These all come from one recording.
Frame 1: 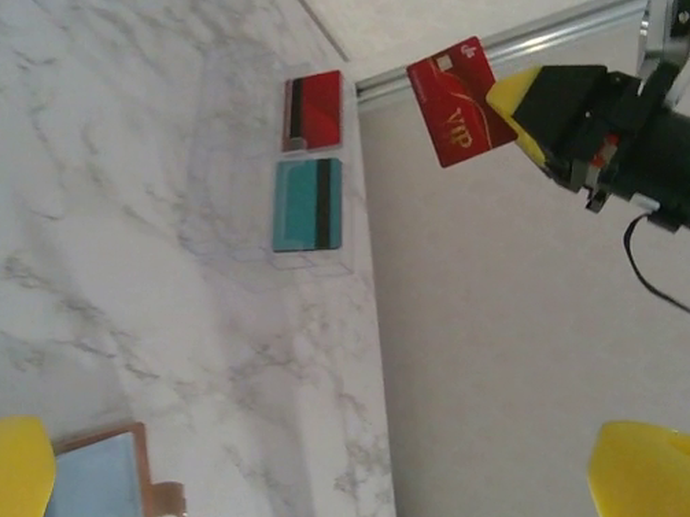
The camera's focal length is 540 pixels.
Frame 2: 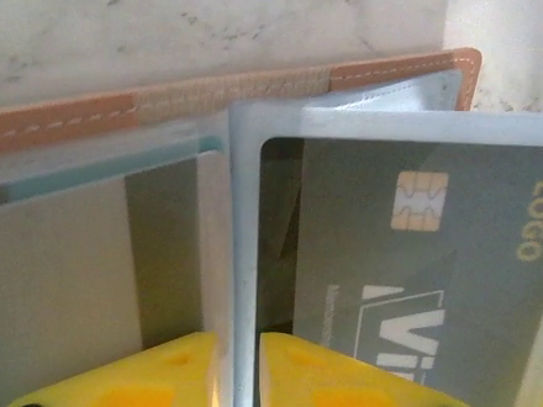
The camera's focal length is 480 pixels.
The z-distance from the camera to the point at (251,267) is 0.091 m.
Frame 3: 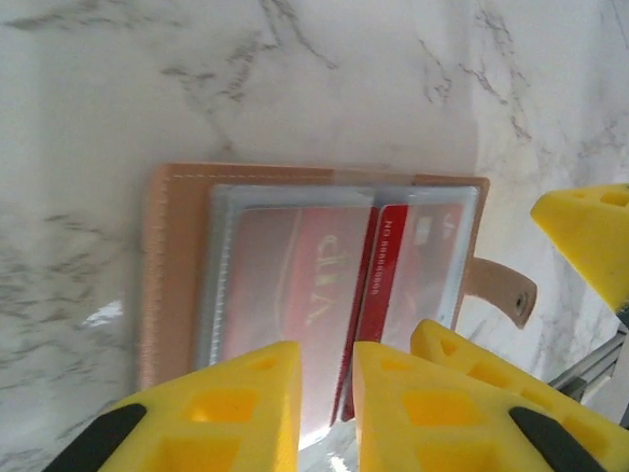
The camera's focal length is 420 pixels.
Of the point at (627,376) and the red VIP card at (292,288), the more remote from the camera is the point at (627,376).
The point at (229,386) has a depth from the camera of 0.072 m.
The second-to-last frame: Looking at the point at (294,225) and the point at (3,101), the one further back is the point at (294,225).
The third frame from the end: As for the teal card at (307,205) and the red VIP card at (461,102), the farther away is the teal card.
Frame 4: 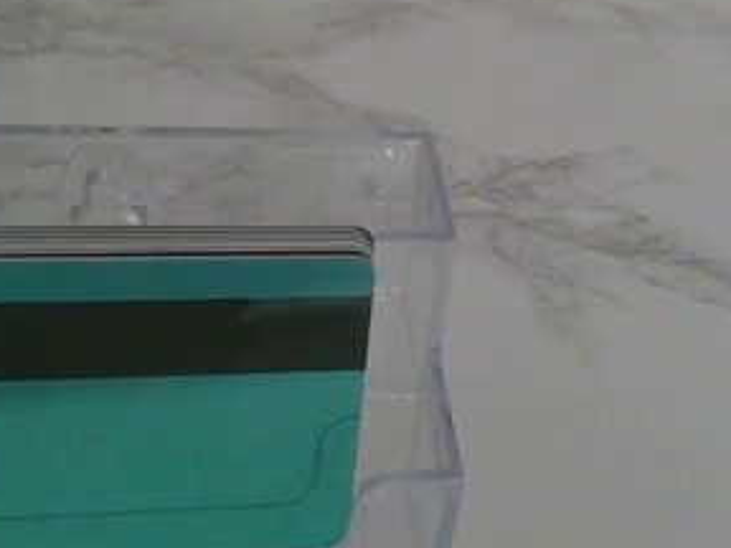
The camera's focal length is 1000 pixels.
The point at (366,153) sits 0.308 m from the camera.
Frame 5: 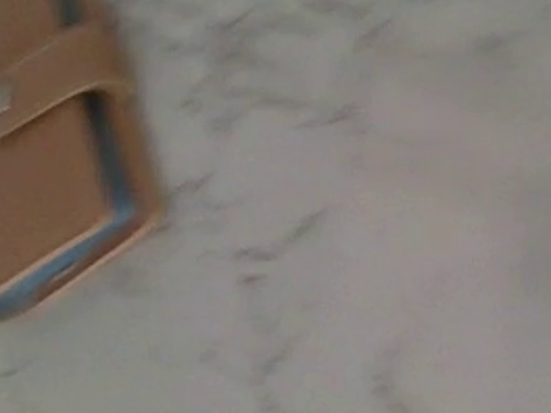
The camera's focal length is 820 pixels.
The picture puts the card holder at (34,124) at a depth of 0.255 m.
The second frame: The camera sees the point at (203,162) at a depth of 0.079 m.
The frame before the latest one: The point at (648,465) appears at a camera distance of 0.238 m.
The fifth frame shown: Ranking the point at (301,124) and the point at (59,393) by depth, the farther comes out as the point at (59,393).
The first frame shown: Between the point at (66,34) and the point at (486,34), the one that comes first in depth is the point at (66,34).
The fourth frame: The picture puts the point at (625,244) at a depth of 0.293 m.
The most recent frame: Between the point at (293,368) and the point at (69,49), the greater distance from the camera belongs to the point at (69,49).
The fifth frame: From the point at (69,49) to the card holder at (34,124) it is 0.025 m.
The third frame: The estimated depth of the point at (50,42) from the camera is 0.080 m.
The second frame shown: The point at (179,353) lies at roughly 0.079 m from the camera.
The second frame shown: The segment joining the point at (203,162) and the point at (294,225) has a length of 0.022 m.
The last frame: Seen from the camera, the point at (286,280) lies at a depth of 0.215 m.
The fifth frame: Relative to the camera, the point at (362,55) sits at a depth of 0.213 m.
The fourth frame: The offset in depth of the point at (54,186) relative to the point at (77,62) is -0.043 m.
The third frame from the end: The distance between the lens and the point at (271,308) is 0.123 m.
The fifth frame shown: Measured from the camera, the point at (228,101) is 0.237 m away.
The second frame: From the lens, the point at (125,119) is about 0.075 m away.
